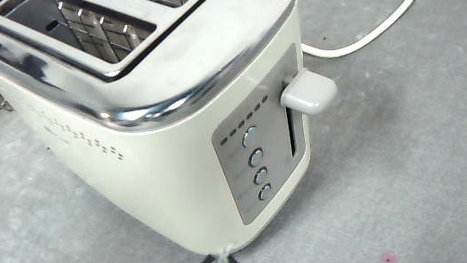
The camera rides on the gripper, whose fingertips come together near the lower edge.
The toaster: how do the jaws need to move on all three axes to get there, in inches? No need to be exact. Left 1 in, up 2 in and forward 4 in
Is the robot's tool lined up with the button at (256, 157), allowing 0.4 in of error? No
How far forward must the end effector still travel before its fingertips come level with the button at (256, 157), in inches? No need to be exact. ~5 in
